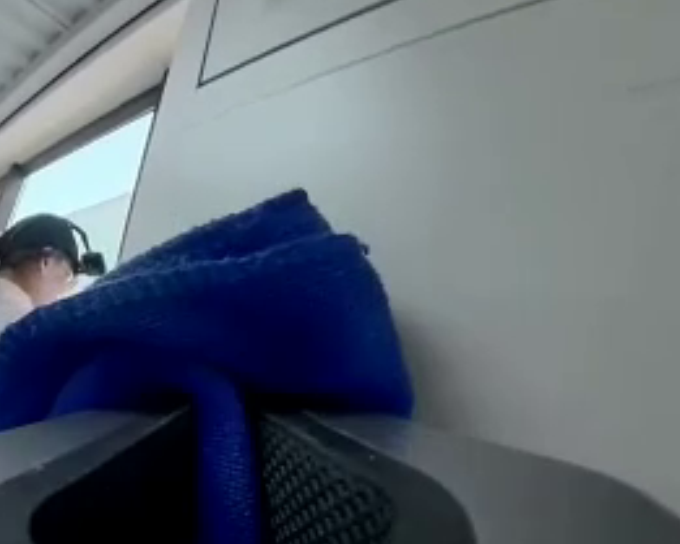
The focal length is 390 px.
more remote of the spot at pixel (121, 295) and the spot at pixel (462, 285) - the spot at pixel (462, 285)
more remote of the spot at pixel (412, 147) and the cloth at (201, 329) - the spot at pixel (412, 147)
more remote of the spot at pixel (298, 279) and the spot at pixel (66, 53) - the spot at pixel (66, 53)
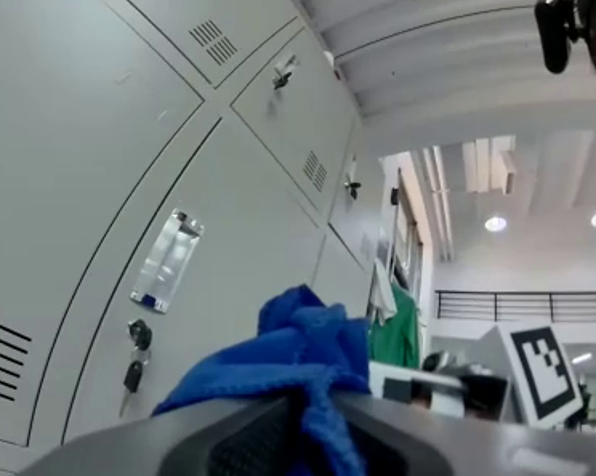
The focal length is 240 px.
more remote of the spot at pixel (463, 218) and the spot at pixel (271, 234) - the spot at pixel (463, 218)
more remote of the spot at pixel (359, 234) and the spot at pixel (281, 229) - the spot at pixel (359, 234)
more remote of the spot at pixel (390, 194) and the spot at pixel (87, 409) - the spot at pixel (390, 194)
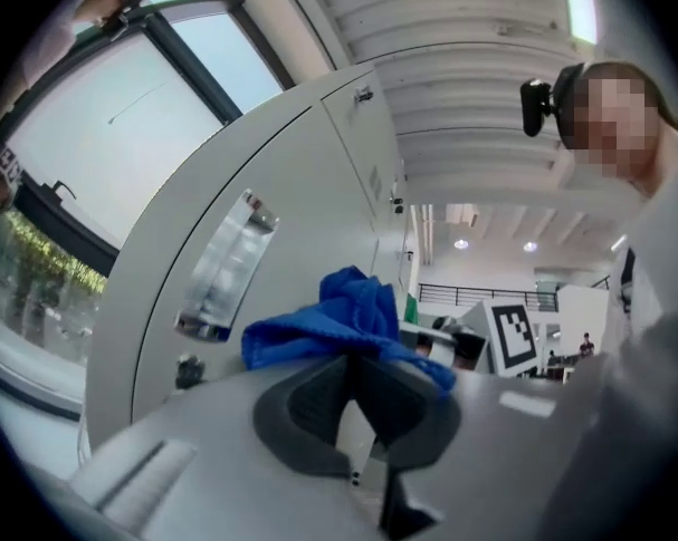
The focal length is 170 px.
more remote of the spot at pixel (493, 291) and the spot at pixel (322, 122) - the spot at pixel (493, 291)
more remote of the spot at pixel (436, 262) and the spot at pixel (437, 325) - the spot at pixel (436, 262)
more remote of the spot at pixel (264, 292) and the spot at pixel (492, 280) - the spot at pixel (492, 280)
